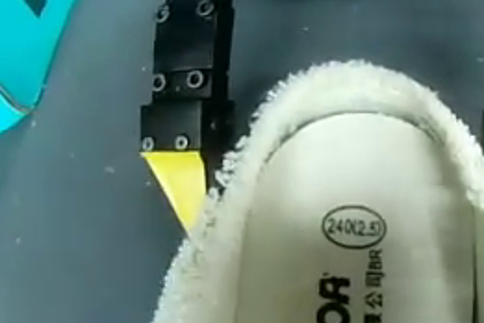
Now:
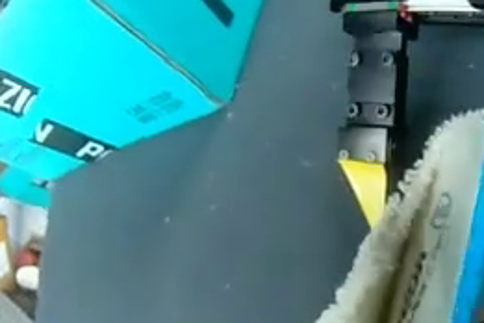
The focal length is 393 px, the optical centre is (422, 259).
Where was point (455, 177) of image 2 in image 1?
[289, 160]
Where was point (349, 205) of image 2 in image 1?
[164, 217]
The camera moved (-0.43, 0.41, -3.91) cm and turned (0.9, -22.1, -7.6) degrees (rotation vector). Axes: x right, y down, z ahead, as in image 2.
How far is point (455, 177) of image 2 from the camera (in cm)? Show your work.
Same point in image 1: (289, 160)
Lens distortion: too large to triangulate
Depth by eye ≈ 13.6 cm
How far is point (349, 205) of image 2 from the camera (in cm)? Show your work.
Same point in image 1: (164, 217)
Lens distortion: too large to triangulate
Depth by eye ≈ 18.9 cm
